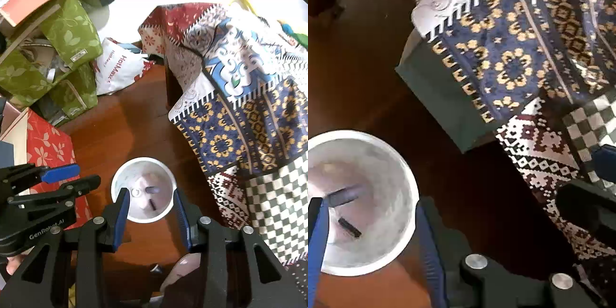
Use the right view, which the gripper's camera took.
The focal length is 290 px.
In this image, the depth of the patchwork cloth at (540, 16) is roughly 0.257 m.
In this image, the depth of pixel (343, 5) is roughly 0.573 m.
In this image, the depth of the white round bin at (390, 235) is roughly 0.396 m.
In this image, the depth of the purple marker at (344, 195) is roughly 0.474 m.
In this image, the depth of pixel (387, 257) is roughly 0.347 m.
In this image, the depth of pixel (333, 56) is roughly 0.542 m.
